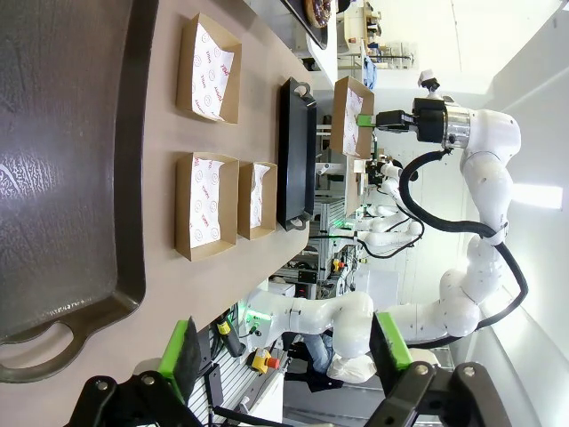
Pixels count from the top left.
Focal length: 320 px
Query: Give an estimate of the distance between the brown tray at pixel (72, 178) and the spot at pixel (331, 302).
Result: 87.3 centimetres
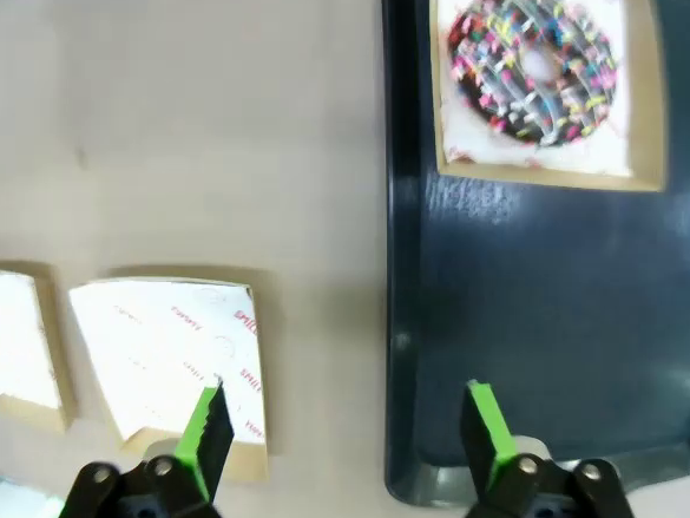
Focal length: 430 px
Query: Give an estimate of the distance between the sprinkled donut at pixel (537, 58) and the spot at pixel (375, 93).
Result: 9.6 centimetres
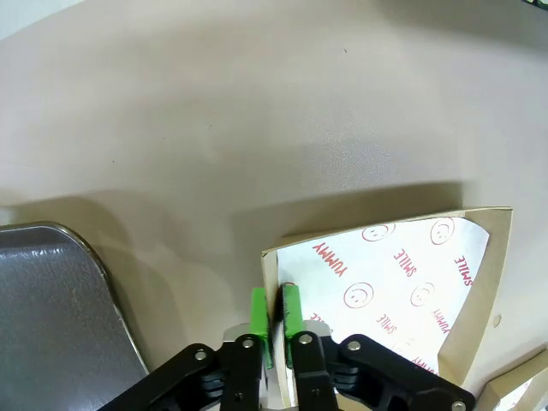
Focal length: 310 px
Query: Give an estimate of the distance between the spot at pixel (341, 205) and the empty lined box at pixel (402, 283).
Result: 5.9 centimetres
